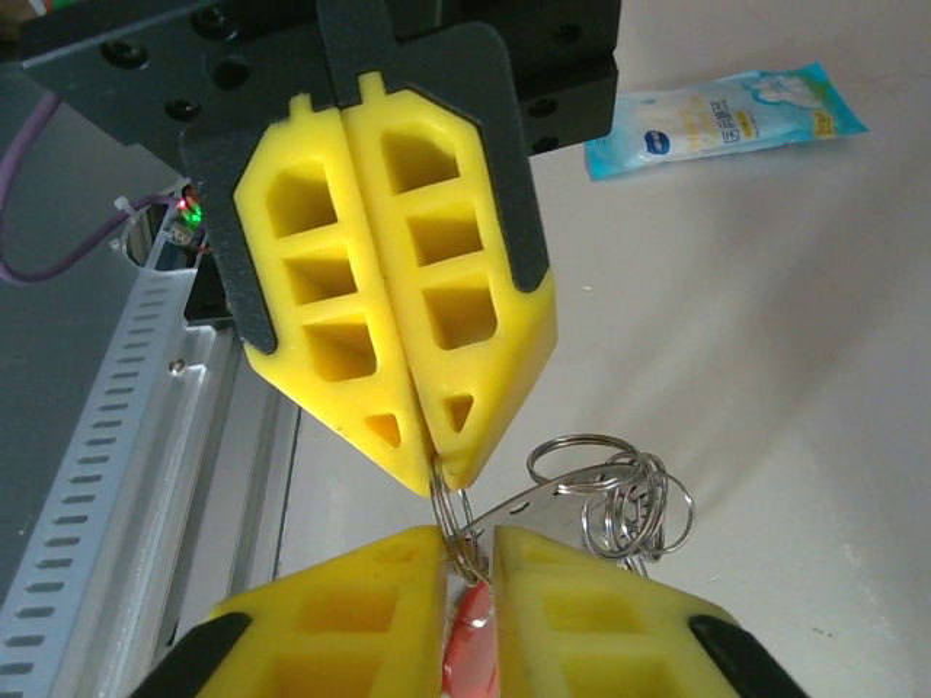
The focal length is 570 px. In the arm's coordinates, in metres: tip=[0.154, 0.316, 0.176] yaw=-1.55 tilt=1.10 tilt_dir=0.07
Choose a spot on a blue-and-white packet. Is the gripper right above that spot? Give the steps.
Blue-and-white packet: at (758, 109)
Going straight down, the gripper lands at: (505, 674)
Error right in the picture ≈ 0.183 m
Error up in the picture ≈ 0.332 m
Picture right, in the arm's axes = (cos(yaw), sin(yaw)) = (cos(-1.55), sin(-1.55)) = (0.021, -1.000)
Picture up, in the arm's axes = (-sin(yaw), cos(yaw)) = (1.000, 0.021)
Move = error right · picture right + error up · picture up = 0.183 · (0.021, -1.000) + 0.332 · (1.000, 0.021) = (0.336, -0.176) m
New position = tip + move = (0.154, 0.316) + (0.336, -0.176) = (0.490, 0.140) m
Distance to move = √(0.336² + (-0.176)²) = 0.379 m
Lined up (within 0.02 m)? 0.379 ≥ 0.02, so no
